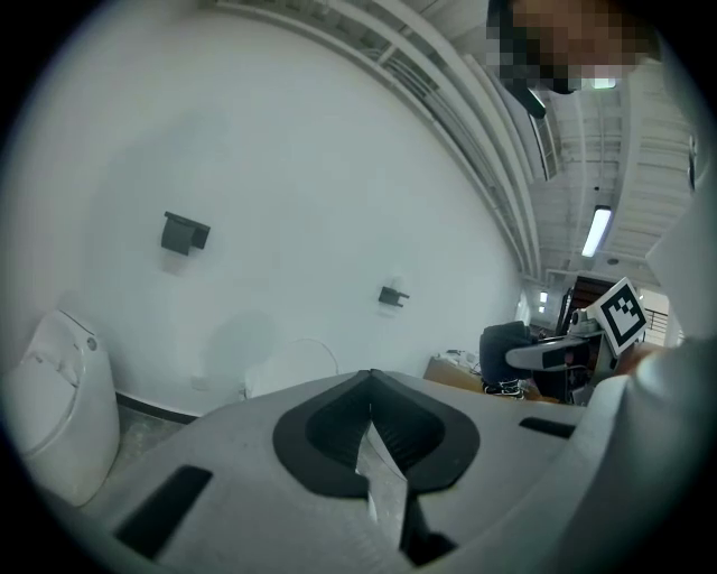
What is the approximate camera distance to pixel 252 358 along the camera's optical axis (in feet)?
2.376

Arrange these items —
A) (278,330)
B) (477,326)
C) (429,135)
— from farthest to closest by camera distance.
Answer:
(477,326) > (429,135) > (278,330)

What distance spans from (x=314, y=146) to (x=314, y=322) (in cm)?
92.4

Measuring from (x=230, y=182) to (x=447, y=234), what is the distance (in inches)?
59.95

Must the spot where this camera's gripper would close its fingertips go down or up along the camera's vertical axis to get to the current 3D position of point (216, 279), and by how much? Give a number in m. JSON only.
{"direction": "up", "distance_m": 0.087}

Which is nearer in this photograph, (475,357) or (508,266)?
(475,357)

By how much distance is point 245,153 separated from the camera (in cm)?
54.7

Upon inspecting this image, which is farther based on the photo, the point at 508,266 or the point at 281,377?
the point at 508,266

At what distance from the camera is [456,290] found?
156.7 cm

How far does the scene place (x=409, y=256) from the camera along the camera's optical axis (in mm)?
1149

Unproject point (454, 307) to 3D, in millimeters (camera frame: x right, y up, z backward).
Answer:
(896, -206, -1594)

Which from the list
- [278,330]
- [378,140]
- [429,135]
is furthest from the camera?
[429,135]

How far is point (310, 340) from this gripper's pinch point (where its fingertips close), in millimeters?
525

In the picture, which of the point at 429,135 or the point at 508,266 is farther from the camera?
the point at 508,266

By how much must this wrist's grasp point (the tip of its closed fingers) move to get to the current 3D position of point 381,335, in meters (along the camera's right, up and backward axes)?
(0.102, -0.281, -1.028)

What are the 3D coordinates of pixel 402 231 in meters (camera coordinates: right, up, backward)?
(0.247, 0.372, -1.082)

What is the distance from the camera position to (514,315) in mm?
3478

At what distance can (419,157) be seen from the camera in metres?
1.057

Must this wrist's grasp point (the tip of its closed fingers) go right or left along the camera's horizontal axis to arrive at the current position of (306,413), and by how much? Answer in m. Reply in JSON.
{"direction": "left", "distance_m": 0.033}

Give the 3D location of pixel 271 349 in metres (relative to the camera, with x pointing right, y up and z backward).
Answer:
(-0.477, -0.315, -0.771)

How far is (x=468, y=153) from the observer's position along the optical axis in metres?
1.234

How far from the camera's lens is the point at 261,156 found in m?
0.588

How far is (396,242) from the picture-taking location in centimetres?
106.9

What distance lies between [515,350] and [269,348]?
93.1 cm

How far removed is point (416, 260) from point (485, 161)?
133.5cm

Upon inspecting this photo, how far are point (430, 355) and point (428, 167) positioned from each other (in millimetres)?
1662

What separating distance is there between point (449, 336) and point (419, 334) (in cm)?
54.4
